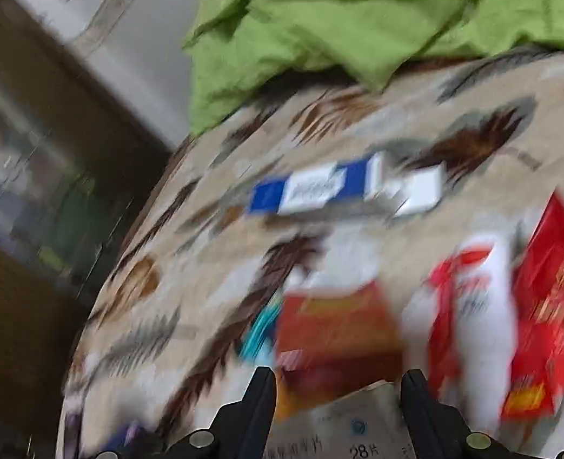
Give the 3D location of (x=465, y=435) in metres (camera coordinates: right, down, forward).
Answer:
(0.047, 0.052, 0.064)

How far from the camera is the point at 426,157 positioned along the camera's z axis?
0.25m

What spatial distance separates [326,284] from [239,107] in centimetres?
48.4

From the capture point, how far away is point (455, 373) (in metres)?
0.12

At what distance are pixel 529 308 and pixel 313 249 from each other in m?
0.17

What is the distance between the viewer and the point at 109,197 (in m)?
0.94

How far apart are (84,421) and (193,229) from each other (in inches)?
11.71

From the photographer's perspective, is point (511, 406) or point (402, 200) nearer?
point (511, 406)

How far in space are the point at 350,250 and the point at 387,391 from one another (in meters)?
0.14

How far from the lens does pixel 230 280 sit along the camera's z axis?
0.973 feet

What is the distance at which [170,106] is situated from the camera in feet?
3.45

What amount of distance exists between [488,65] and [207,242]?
375 mm

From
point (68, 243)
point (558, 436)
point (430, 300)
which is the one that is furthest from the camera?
point (68, 243)

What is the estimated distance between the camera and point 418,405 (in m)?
0.08

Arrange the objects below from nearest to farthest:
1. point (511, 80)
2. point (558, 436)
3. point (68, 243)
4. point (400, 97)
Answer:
point (558, 436) → point (511, 80) → point (400, 97) → point (68, 243)

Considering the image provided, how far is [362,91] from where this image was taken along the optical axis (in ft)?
1.27

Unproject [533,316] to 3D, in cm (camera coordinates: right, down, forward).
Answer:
(10.2, 3.2, 10.4)

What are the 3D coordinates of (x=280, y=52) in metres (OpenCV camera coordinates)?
(-0.011, -0.240, 0.403)

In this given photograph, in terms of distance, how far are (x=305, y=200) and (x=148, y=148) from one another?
0.96 metres

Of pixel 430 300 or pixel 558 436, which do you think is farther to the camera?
pixel 430 300

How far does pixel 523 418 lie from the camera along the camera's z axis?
0.328 feet

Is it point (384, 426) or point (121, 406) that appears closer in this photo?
point (384, 426)

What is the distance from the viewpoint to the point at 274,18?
1.267ft
